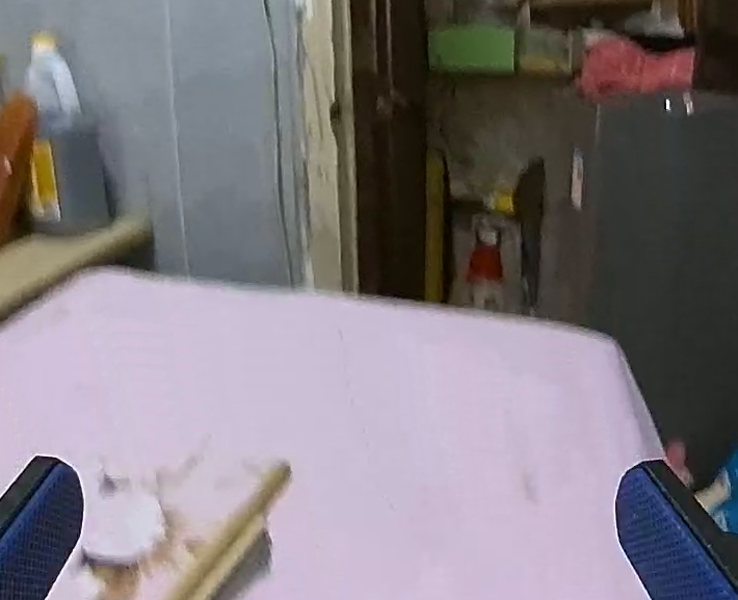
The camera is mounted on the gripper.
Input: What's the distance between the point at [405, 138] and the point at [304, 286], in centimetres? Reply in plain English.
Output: Taking depth into account, the point at [405, 138] and the point at [304, 286] are 77.4 centimetres apart.
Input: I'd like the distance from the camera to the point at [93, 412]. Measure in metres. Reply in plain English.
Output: Seen from the camera, the point at [93, 412] lies at a depth of 0.364 metres.
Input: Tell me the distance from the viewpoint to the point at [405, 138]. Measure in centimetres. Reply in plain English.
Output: The point at [405, 138] appears at a camera distance of 146.0 centimetres.
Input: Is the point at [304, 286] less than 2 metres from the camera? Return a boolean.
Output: true
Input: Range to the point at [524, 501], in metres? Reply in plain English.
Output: From where the picture was taken, the point at [524, 501] is about 0.291 metres away.
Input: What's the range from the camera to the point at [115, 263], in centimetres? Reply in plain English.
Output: In camera coordinates, the point at [115, 263] has a depth of 74.7 centimetres.
